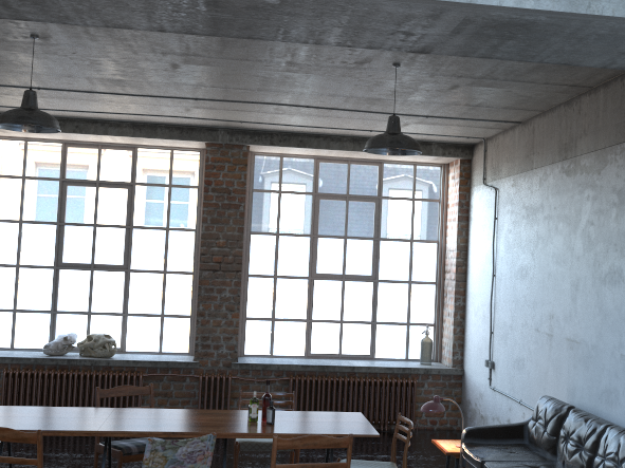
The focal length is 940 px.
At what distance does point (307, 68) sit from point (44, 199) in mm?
6076

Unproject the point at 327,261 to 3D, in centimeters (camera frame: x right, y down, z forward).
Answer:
(22, 39, 1340)

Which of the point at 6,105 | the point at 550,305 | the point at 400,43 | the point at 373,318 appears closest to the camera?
the point at 400,43

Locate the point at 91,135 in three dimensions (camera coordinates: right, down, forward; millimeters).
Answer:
(-2857, -1282, 12424)

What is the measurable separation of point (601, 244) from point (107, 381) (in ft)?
22.2

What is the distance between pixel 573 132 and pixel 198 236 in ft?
19.8

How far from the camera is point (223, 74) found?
8.81 m

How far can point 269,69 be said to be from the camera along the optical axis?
27.7 feet

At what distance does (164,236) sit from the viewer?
13.2 metres

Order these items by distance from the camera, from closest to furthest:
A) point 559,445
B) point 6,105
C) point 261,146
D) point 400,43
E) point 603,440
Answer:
point 400,43 < point 603,440 < point 559,445 < point 6,105 < point 261,146

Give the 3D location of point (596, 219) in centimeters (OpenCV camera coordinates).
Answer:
(253, -13, 817)

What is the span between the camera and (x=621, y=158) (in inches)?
303

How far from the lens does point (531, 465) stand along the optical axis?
25.0ft

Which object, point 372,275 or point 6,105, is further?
point 372,275

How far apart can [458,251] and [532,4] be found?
8.59 m

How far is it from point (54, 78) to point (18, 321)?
183 inches

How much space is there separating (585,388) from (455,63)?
3121mm

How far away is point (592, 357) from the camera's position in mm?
8134

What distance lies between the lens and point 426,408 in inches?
355

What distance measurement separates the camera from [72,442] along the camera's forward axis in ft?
36.4

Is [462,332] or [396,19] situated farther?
[462,332]

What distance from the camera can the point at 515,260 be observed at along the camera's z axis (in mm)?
10543

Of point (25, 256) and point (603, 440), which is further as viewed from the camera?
point (25, 256)
